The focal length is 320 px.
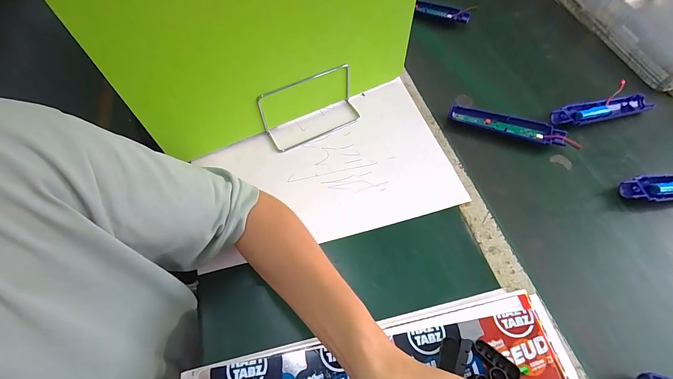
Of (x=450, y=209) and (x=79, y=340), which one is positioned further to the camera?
(x=450, y=209)

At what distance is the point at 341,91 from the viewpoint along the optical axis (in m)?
0.523

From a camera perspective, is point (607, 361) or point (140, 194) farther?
point (607, 361)

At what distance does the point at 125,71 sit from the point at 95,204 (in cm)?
21.6

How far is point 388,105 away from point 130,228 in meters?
0.407

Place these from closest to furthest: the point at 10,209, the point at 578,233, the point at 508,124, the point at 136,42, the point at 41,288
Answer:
the point at 10,209 < the point at 41,288 < the point at 136,42 < the point at 578,233 < the point at 508,124

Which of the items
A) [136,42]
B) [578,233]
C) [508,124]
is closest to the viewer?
[136,42]

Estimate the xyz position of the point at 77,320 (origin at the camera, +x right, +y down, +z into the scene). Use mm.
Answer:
(-193, 98, 237)

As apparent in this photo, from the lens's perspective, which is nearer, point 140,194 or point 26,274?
point 26,274

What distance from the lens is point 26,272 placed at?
200 millimetres

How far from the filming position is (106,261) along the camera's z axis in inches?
9.82

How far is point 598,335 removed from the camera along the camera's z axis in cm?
36.0

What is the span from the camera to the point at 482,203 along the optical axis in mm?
435

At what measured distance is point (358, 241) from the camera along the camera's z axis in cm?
41.3

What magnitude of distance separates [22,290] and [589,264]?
21.76 inches

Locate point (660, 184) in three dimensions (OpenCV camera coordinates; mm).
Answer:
(442, -6, 435)

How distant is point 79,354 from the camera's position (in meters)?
0.245

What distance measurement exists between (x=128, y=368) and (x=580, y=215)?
1.824 ft

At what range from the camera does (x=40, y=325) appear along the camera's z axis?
0.699ft

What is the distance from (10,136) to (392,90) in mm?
474

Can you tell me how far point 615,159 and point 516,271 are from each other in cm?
26.4

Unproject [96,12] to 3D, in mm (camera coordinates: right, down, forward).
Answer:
(-225, -166, 299)

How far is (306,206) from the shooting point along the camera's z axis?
44.0 cm
